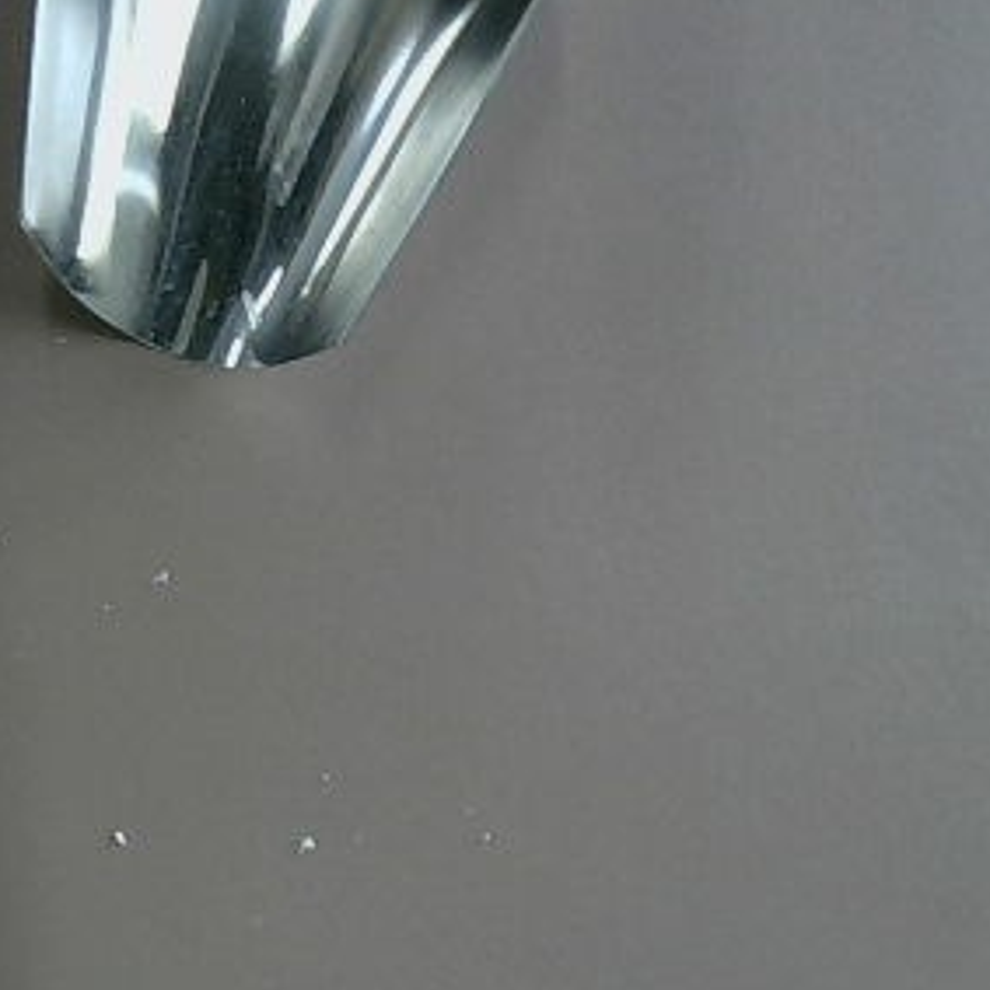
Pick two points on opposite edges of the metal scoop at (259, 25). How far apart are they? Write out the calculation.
Real size ≈ 8.8 cm
Opposite edges: (41, 7), (508, 46)
Apparent size = √((508 - 41)² + (46 - 7)²) = 469 px
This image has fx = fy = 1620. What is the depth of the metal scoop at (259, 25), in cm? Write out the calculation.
Distance = focal length · real size / apparent size = 1620 · 8.8 / 469 = 30.4 cm
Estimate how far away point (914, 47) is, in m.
0.344
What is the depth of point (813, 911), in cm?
34.8
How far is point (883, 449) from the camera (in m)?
0.346
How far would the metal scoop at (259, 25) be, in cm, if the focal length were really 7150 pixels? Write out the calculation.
Distance = focal length · real size / apparent size = 7150 · 8.8 / 469 = 134.2 cm
